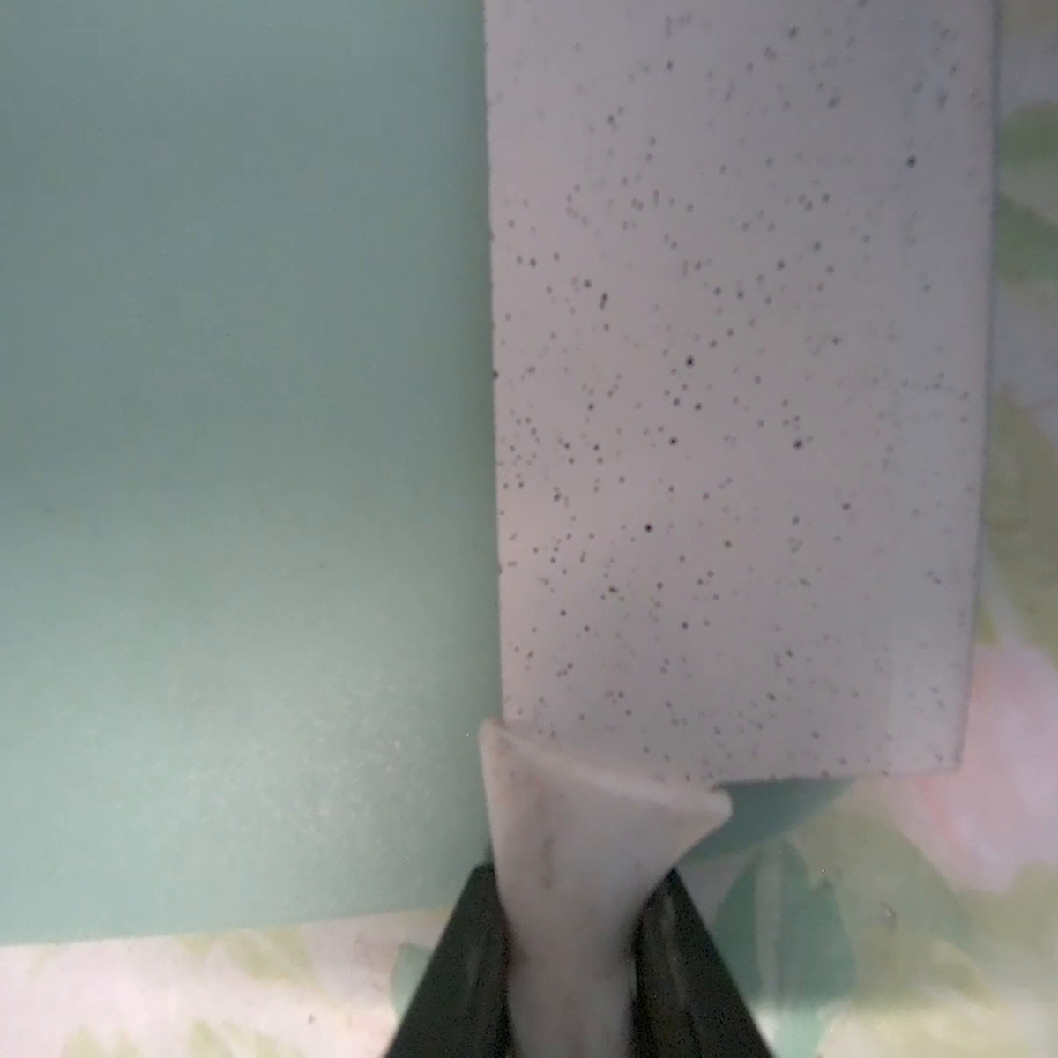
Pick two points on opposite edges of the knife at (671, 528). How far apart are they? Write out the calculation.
Real span ~ 6.8 cm
Opposite edges: (498, 527), (979, 530)
Span in pixels = sqrt((979 - 498)**2 + (530 - 527)**2) = 481 px
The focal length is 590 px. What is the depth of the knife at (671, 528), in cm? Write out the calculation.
Distance = focal length * real span / span in pixels = 590 * 6.8 / 481 = 8.3 cm
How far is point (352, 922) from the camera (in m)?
0.103
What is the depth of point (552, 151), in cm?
8.2
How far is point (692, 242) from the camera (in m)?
0.084
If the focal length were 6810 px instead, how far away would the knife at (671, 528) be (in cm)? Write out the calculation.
Distance = focal length * real span / span in pixels = 6810 * 6.8 / 481 = 96.3 cm
